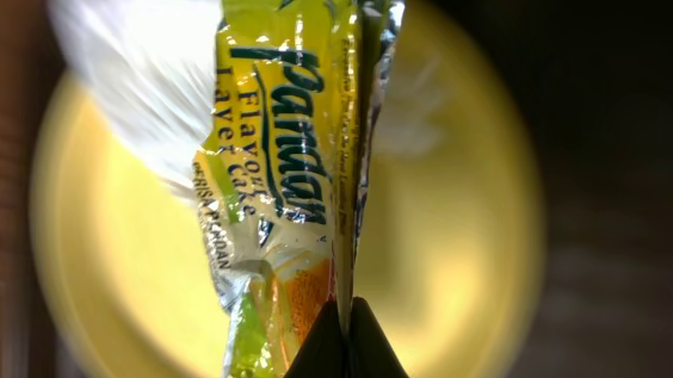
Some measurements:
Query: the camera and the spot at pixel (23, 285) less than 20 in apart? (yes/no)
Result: Yes.
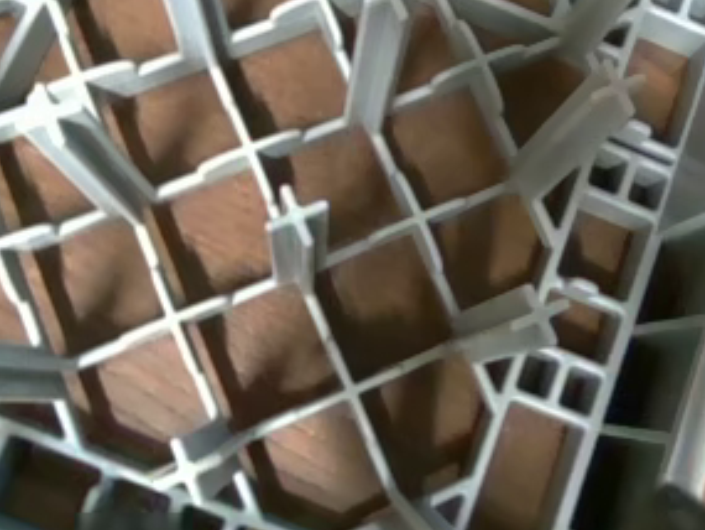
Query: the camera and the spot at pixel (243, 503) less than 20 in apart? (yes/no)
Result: Yes.
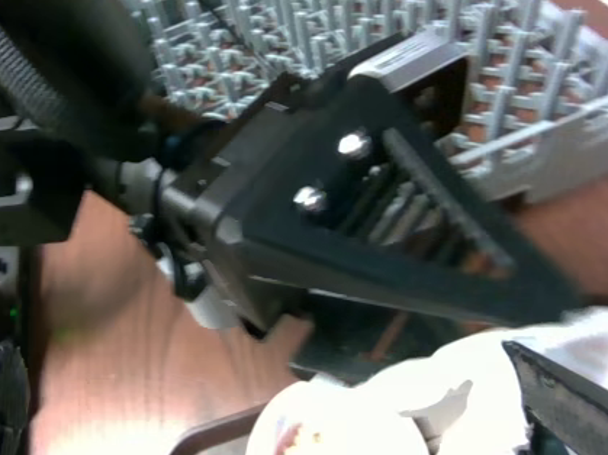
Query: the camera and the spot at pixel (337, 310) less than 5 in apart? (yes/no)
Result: No.
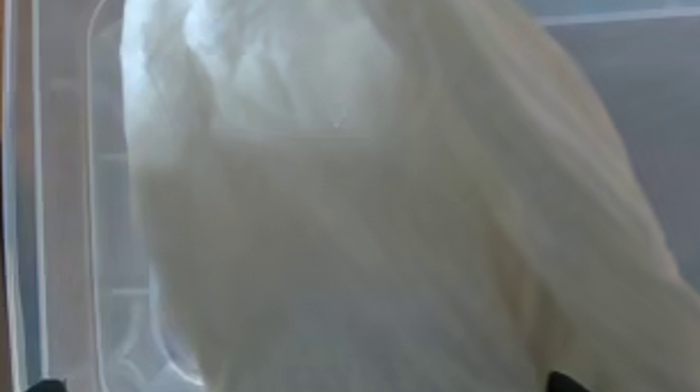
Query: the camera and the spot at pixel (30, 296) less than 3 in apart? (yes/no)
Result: No.
